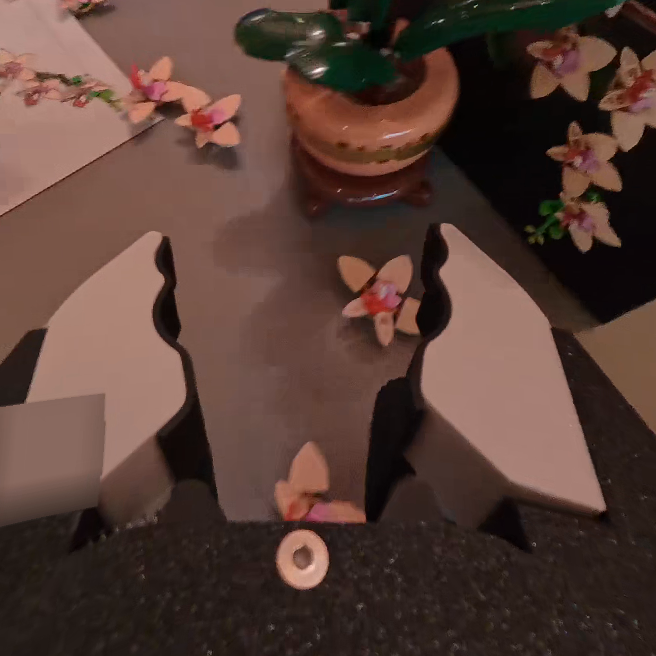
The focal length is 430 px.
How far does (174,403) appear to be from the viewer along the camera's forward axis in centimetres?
7.3

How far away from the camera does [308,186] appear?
0.732 ft

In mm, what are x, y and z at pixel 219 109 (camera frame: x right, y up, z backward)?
(-68, 138, -244)

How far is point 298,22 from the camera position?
6.35 inches

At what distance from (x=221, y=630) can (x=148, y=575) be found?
1.0 cm

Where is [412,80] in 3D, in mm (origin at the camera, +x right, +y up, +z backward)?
(38, 112, -178)

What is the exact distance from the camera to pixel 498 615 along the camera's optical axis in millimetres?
51

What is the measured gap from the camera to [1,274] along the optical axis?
22.3cm

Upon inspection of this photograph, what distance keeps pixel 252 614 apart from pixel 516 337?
0.218 feet

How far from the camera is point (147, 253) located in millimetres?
105

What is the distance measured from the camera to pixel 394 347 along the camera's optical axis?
0.217 metres

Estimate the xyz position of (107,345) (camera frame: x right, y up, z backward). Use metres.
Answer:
(-0.043, -0.002, -0.082)

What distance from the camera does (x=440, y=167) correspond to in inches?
9.74

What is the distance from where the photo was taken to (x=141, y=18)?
28.0 centimetres

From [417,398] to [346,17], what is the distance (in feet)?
0.571

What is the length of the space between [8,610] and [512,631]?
0.173ft
